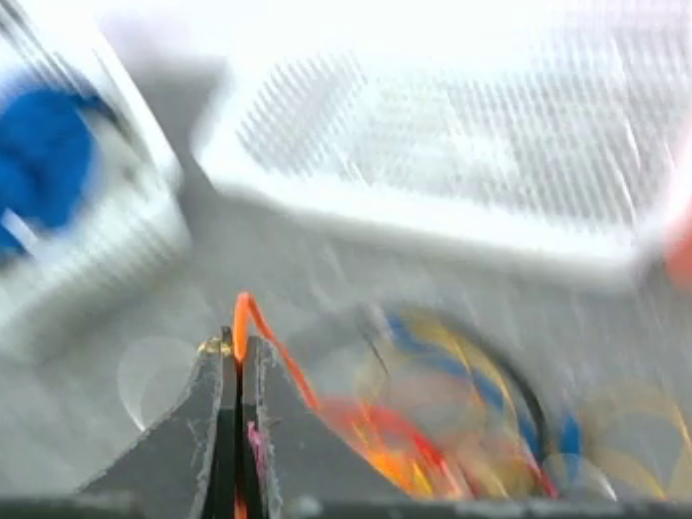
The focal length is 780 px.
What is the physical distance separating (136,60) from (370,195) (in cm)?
43.9

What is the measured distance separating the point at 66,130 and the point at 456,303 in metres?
0.387

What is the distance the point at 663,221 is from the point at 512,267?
0.148 meters

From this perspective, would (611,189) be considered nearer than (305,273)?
Yes

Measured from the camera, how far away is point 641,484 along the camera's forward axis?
48.5cm

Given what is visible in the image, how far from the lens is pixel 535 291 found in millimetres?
582

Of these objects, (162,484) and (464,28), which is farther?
(464,28)

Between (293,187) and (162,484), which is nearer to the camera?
(162,484)

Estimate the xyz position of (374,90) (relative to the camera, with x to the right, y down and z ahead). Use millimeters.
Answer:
(26, -161, 745)

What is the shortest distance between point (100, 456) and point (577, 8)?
52.3 centimetres

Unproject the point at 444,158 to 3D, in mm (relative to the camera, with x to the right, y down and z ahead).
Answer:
(83, -87, 681)

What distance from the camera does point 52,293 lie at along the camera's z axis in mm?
606

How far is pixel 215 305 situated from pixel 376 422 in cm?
19.7

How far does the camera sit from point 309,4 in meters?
0.751

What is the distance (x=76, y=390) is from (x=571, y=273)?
0.429 m

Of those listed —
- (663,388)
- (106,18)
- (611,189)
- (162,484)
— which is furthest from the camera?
(106,18)

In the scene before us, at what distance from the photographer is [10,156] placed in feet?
2.208

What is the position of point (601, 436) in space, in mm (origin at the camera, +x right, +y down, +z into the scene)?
(158, 111, 508)

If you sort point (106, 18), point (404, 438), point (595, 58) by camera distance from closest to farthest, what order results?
point (404, 438)
point (595, 58)
point (106, 18)

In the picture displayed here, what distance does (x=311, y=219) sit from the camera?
2.254 ft

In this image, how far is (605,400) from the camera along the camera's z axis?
521 mm

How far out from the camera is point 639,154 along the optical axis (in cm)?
61.4

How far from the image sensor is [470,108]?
2.304 ft
